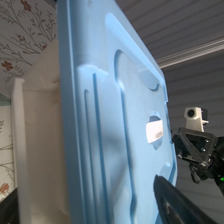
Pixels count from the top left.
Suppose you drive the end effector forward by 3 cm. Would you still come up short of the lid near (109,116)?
no
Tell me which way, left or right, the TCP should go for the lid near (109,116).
It's right for the lid near (109,116).
